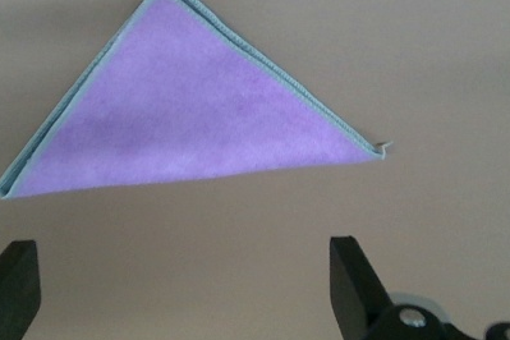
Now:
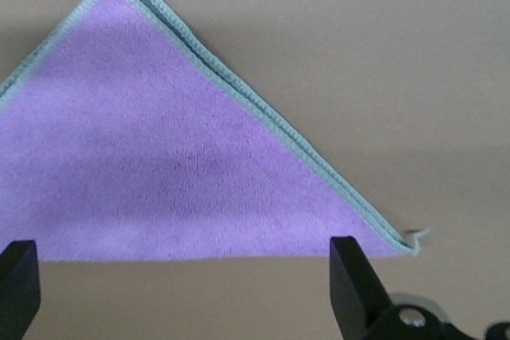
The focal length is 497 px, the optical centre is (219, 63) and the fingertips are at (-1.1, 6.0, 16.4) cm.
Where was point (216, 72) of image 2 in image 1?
[238, 45]
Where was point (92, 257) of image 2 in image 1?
[161, 180]
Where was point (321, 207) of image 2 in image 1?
[316, 132]
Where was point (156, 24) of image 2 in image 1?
[194, 16]
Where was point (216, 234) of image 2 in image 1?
[246, 156]
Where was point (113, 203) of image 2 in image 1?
[172, 141]
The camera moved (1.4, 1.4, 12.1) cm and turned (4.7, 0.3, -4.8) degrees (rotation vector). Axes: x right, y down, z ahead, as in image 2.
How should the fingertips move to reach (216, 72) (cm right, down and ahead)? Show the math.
In image 1: (238, 45)
Lens distortion: small
With the camera's turn undone = (238, 45) rotated by (-4.7, -0.3, 4.8) degrees = (235, 87)
Disparity in x = 235 - 216 = 19 px
Pixels from centre = 235 - 219 = 16 px
Depth = (focal length · move right - pixels from centre · move ahead) / disparity = (497 · 1.4 - 16 · 12.1) / 19 = (695.8 - 193.6) / 19 = 502.2 / 19 = 26.4 cm
Right of the camera = (x - centre x) · depth / focal length = (216 - 219) · 26.4 / 497 = -0.2 cm
Down from the camera = (y - centre y) · depth / focal length = (72 - 63) · 26.4 / 497 = 0.5 cm
From the fingertips = (right, down, depth) - fingertips = (-0.2, 0.5, 26.4) - (-1.1, 6.0, 16.4) = (0.9, -5.5, 10.0) cm
Between the fingers? no
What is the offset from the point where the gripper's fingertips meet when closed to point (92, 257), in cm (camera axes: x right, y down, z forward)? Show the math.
In image 1: (161, 180)
Lens distortion: small
With the camera's turn undone = (161, 180) rotated by (-4.7, -0.3, 4.8) degrees = (145, 218)
Disparity in x = 145 - 92 = 53 px
Pixels from centre = 145 - 219 = -74 px
Depth = (focal length · move right - pixels from centre · move ahead) / disparity = (497 · 1.4 - (-74) · 12.1) / 53 = (695.8 - (-895.4)) / 53 = 1591.2 / 53 = 30.0 cm
Right of the camera = (x - centre x) · depth / focal length = (92 - 219) · 30.0 / 497 = -7.7 cm
Down from the camera = (y - centre y) · depth / focal length = (257 - 63) · 30.0 / 497 = 11.7 cm
From the fingertips = (right, down, depth) - fingertips = (-7.7, 11.7, 30.0) - (-1.1, 6.0, 16.4) = (-6.6, 5.7, 13.6) cm
Between the fingers? no
